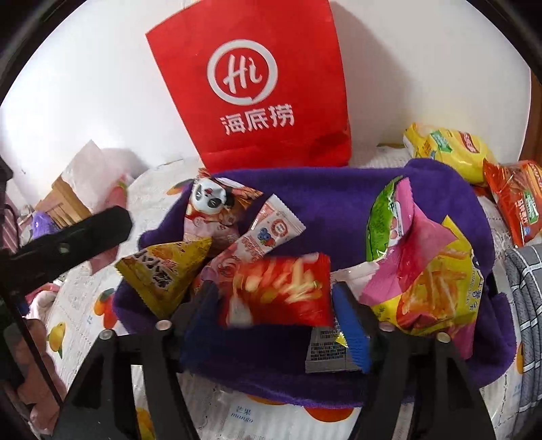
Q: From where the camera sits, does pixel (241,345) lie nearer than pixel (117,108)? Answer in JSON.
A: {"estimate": true}
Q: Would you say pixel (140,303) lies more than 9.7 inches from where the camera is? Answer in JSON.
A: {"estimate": false}
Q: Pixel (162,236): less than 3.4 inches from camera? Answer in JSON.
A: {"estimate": false}
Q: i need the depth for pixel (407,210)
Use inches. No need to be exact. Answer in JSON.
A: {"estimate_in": 4}
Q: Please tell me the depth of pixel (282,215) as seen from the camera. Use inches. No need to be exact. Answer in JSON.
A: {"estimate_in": 7}
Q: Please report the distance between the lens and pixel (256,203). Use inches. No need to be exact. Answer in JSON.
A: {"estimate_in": 8}
